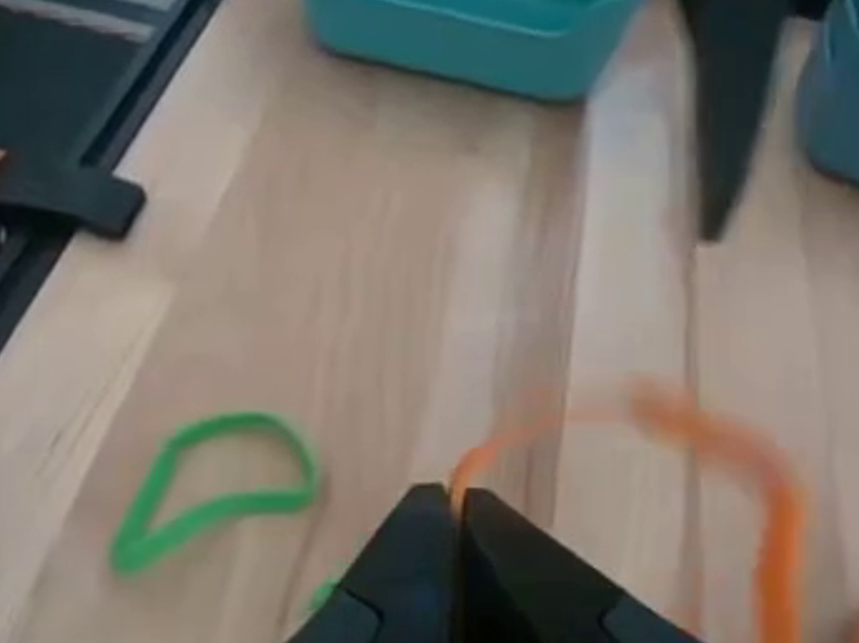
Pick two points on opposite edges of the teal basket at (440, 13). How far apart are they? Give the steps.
True size: about 13.6 cm
Edge pixels: (309, 13), (632, 13)
Size in pixels = 632 - 309 = 323 px
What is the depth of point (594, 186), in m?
0.340
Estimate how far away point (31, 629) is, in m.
0.212
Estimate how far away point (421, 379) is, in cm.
27.3
